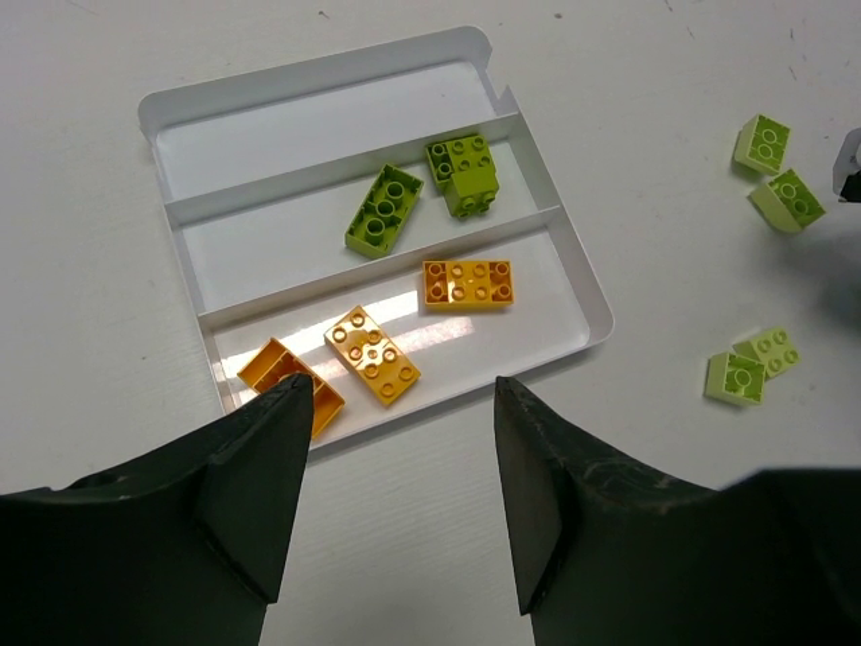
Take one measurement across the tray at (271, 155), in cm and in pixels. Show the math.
Real size ≈ 26.7 cm
Edge pixels: (316, 59), (431, 404)
Apparent size = √((431 − 316)² + (404 − 59)²) = 364 px
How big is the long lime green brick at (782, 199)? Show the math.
Real size ≈ 4.7 cm
Edge pixels: (769, 182), (805, 227)
Apparent size = √((805 − 769)² + (227 − 182)²) = 58 px
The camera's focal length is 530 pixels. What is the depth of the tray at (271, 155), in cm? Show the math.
Distance from the camera = focal length × real size / apparent size = 530 × 26.7 / 364 = 38.9 cm
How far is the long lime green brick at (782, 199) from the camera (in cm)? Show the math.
Distance from the camera = focal length × real size / apparent size = 530 × 4.7 / 58 = 42.9 cm
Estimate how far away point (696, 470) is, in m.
0.384
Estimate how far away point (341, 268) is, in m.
0.381
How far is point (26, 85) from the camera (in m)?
0.384
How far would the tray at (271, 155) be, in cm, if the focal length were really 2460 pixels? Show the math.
Distance from the camera = focal length × real size / apparent size = 2460 × 26.7 / 364 = 180.4 cm
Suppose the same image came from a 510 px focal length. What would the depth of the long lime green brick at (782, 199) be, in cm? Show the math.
Distance from the camera = focal length × real size / apparent size = 510 × 4.7 / 58 = 41.3 cm
